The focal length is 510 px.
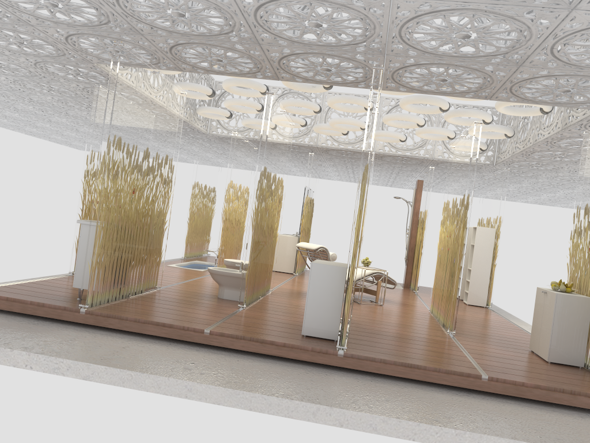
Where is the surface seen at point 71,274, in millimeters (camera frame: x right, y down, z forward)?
(-3032, 714, 6921)

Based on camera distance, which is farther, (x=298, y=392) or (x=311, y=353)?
(x=311, y=353)

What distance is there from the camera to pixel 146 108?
220 inches

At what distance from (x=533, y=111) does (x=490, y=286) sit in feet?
11.9

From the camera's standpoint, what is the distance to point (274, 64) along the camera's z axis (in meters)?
5.64

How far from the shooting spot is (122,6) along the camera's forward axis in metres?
4.52

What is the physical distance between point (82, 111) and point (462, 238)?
8019 millimetres

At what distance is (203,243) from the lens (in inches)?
484

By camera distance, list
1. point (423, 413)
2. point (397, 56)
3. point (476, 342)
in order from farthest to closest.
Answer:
point (476, 342) → point (397, 56) → point (423, 413)

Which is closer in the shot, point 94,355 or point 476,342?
point 94,355

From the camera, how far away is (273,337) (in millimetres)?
4812

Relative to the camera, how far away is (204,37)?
5.05 metres

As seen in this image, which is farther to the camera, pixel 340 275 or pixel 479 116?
pixel 479 116

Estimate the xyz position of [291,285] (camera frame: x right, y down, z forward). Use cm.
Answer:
(-7, 112, 901)

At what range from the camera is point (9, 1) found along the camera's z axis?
15.8 feet

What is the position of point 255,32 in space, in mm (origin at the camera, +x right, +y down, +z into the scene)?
(-366, -1750, 4740)

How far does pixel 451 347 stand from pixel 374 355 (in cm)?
124

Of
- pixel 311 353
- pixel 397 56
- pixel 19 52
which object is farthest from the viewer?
pixel 19 52

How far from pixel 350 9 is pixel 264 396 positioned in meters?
2.99

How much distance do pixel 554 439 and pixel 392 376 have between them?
4.63 ft

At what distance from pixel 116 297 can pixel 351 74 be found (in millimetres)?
3533

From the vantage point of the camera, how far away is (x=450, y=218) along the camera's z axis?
7021mm

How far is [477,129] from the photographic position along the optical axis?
20.8ft
